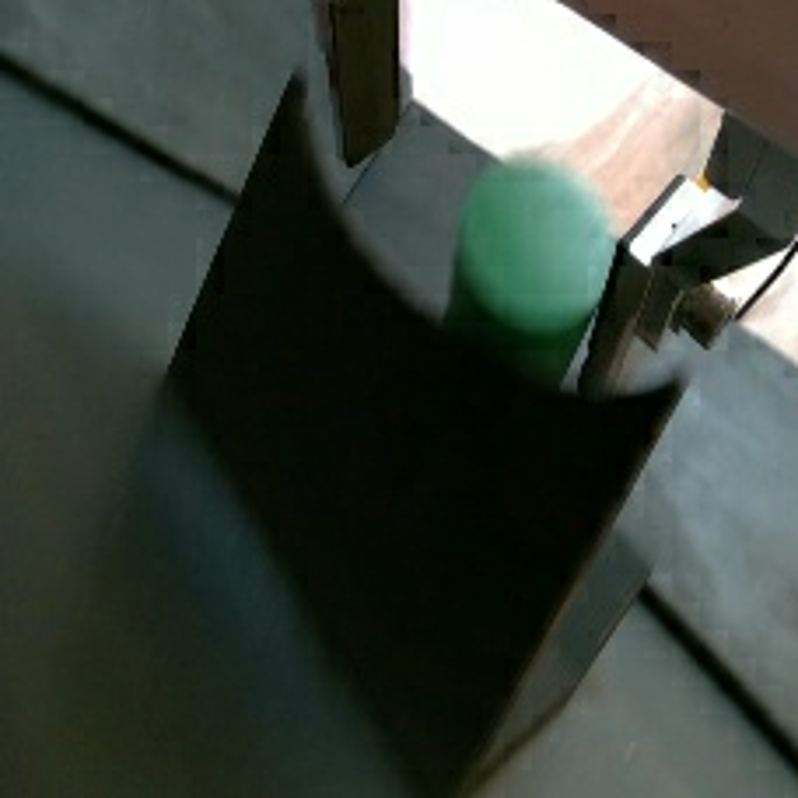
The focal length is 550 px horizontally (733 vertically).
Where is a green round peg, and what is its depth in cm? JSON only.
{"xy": [537, 246], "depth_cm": 11.0}
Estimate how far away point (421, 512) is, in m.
0.111
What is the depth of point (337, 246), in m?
0.133
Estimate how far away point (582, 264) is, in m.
0.110
